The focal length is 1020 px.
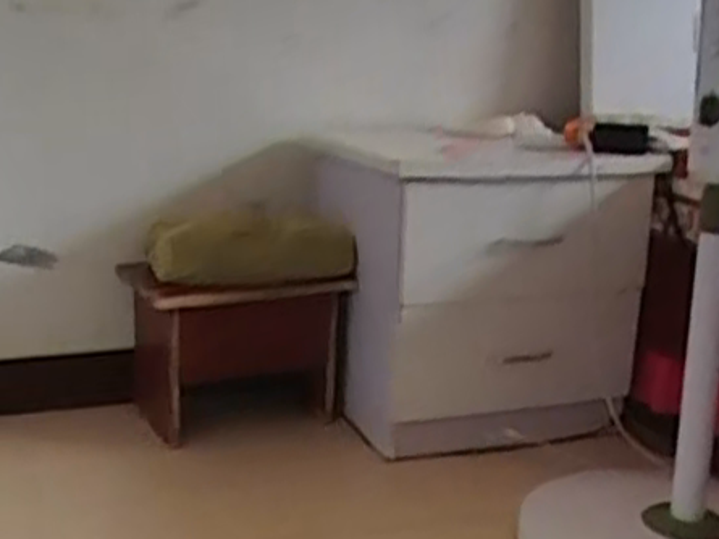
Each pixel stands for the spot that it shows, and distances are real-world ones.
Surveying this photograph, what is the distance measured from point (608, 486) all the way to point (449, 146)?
56.7cm

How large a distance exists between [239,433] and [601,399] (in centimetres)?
59.4

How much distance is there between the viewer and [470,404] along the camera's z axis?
1620 millimetres

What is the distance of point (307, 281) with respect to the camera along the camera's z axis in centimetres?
164.3

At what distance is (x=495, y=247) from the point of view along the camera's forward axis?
152.5 cm

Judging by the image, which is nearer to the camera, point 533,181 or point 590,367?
point 533,181

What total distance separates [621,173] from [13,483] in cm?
99.9

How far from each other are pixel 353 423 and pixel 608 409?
42.0 cm

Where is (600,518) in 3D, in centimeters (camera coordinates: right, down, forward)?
(33.3, 34.5, 143.0)

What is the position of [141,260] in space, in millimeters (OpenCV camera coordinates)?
(-375, -15, 1746)

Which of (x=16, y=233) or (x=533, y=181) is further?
(x=16, y=233)

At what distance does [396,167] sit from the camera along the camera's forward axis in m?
1.439

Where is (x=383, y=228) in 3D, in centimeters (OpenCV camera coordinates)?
(3.6, -6.2, 154.1)

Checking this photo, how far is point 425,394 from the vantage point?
157.8 cm

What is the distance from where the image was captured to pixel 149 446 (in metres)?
1.616

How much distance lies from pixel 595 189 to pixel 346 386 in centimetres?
51.5

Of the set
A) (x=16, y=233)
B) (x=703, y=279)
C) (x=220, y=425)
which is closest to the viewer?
(x=703, y=279)

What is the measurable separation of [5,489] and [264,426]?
17.70 inches

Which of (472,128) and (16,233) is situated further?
(16,233)

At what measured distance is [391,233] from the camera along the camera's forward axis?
5.134 feet

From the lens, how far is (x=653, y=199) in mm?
1605

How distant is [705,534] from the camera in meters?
1.307

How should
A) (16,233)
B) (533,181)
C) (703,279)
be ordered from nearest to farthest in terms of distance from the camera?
1. (703,279)
2. (533,181)
3. (16,233)
